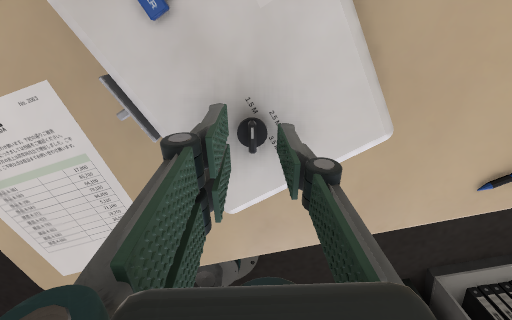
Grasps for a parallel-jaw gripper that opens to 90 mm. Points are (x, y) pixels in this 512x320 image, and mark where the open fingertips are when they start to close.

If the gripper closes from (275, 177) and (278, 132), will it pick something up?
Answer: No

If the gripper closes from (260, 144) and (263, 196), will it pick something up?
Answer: No

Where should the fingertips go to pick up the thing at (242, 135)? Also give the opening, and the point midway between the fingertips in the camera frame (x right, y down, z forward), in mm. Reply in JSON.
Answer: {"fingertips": [[226, 134], [278, 132]], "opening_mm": 48, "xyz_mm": [-3, -24, 213]}

